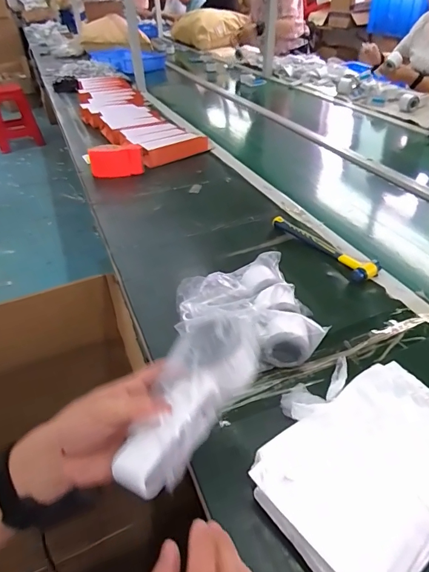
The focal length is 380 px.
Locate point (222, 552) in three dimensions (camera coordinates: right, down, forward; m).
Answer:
(0.005, 0.176, 0.253)

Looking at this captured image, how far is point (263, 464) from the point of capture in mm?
383

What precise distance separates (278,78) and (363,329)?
1.785 meters

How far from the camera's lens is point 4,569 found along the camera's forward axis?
573 mm

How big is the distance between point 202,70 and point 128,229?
186.3 centimetres

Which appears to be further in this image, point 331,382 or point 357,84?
point 357,84

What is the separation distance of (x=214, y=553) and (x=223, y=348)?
0.508 ft

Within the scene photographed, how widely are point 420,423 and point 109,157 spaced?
3.073 ft

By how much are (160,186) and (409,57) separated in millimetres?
1483

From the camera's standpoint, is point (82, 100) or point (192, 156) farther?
point (82, 100)

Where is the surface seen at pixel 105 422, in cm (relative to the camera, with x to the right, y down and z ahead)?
(-9.0, 11.3, 31.7)

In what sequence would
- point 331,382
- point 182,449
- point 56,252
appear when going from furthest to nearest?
point 56,252 > point 331,382 > point 182,449

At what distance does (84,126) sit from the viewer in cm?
141.6

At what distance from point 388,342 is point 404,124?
1130 millimetres

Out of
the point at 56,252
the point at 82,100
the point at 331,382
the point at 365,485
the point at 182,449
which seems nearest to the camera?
the point at 182,449

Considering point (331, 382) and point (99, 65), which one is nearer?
point (331, 382)

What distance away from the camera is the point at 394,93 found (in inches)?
60.73

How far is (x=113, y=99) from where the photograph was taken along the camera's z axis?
4.902 ft

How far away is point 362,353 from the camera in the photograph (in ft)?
1.740

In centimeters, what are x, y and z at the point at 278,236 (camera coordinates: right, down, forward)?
(13.2, -10.2, 79.3)

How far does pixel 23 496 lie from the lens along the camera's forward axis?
1.087 ft

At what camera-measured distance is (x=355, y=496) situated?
352 mm

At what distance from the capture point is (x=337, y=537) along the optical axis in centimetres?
33.0
